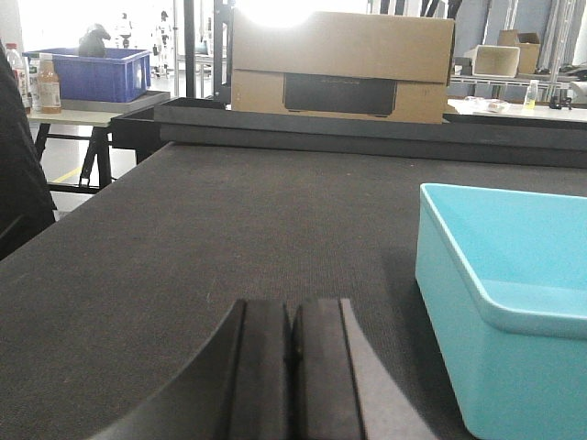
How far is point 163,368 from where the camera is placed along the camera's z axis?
0.34 meters

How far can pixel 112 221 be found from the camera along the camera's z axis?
589mm

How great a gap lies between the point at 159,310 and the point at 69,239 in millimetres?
196

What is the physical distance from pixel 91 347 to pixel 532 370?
0.31 meters

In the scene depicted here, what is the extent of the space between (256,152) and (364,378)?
89.3 centimetres

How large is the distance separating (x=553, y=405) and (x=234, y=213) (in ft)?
1.46

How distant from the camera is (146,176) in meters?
0.78

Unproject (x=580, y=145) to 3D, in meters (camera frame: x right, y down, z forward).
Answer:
(0.637, -0.119, 0.980)

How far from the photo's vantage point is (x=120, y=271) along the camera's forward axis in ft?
1.54

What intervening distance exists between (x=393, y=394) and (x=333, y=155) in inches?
35.90

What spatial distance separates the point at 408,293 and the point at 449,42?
71.8 cm

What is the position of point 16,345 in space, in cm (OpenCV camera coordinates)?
(-20.7, 11.2, 35.4)

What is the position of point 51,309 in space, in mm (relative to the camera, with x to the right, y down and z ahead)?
(-203, 96, 401)

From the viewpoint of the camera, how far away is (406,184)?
2.626 feet

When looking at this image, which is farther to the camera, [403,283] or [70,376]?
[403,283]

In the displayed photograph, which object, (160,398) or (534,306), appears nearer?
(160,398)

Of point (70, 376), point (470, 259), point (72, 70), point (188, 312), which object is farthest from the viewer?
point (72, 70)

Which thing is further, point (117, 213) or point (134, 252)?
point (117, 213)

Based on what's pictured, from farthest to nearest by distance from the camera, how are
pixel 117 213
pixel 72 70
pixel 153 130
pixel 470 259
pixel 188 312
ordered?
pixel 72 70
pixel 153 130
pixel 117 213
pixel 470 259
pixel 188 312

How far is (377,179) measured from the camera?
82.1 centimetres

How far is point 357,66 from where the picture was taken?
3.222 feet

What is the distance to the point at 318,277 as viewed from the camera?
1.562ft

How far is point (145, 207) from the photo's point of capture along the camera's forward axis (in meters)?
0.64
